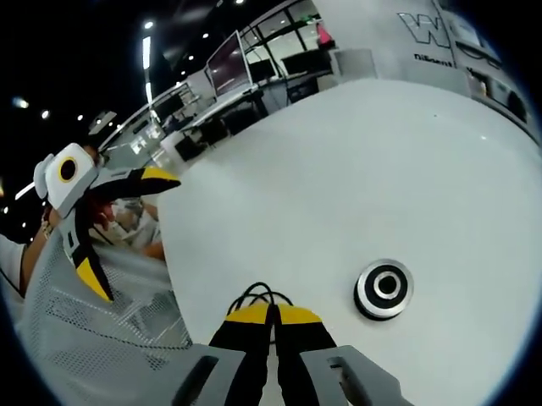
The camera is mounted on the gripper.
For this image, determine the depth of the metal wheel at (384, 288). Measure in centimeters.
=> Somewhere near 9.3 cm.
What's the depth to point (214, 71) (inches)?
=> Depth: 22.8 in.
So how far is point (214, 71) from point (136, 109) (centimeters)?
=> About 522.6 cm, straight-line.
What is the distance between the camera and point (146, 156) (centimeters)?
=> About 388.0 cm from the camera.
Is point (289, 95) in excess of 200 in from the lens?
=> Nope
